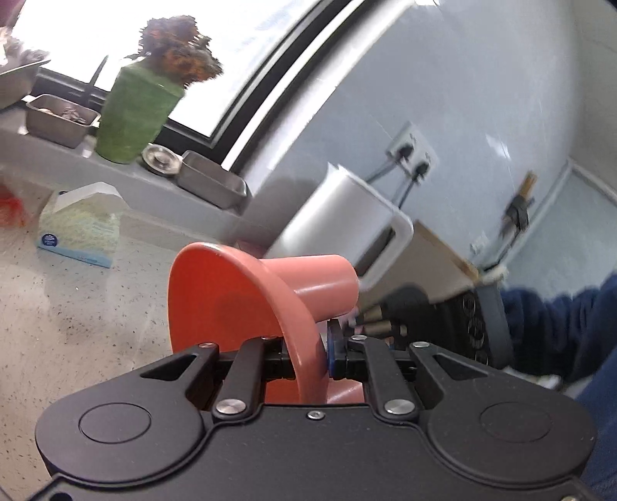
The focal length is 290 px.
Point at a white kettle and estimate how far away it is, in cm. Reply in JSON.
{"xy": [346, 218], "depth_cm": 45.5}
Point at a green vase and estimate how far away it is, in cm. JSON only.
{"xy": [142, 98], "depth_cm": 32.3}
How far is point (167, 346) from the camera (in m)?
0.329
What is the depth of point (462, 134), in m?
0.664
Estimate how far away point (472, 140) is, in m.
0.697
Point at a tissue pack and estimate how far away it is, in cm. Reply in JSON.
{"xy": [78, 221], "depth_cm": 29.0}
